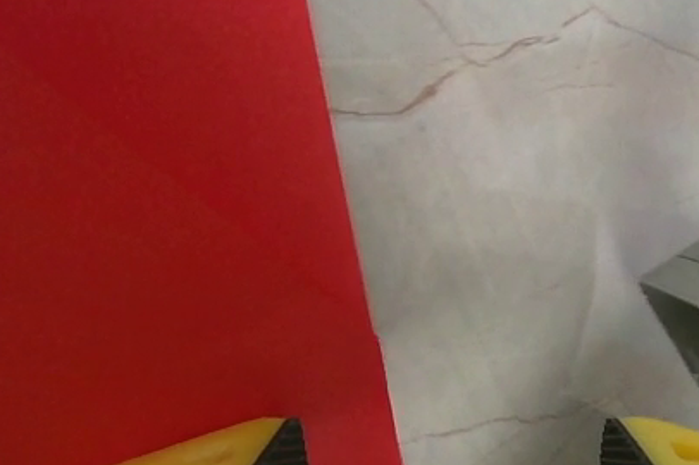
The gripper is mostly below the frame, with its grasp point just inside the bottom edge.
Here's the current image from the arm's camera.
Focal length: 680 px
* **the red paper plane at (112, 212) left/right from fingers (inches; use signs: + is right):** -1.5
